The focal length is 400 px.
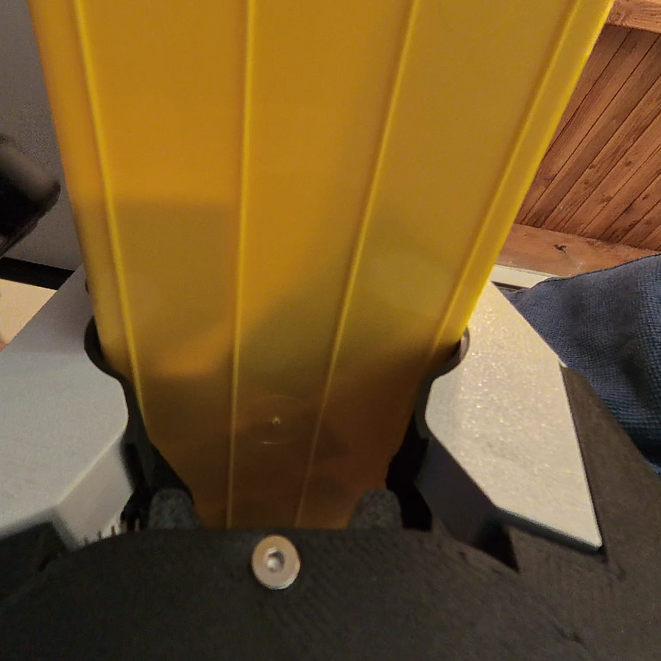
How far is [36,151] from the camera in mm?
599

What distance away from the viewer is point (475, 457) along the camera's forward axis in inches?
2.82

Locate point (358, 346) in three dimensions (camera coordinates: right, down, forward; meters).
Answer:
(0.005, 0.003, 0.090)

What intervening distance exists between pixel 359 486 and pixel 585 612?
0.073 meters

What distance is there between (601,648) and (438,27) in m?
0.080

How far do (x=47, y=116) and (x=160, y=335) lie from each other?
0.725m

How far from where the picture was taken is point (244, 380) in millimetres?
91

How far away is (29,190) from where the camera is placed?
18.0cm

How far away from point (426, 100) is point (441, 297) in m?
0.038

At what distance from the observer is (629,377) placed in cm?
33.0

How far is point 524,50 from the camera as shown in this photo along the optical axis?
0.189 feet

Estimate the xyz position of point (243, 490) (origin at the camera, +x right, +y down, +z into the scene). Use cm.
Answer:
(-2.7, 4.6, 11.9)

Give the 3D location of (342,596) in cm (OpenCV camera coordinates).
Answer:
(0.1, 3.1, 5.1)

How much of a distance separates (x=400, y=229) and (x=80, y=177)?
0.183ft

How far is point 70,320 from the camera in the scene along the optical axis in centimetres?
8.8

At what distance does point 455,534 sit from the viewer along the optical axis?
73 mm

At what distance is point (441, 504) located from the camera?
7.5cm

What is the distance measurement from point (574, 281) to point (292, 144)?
16.80 inches
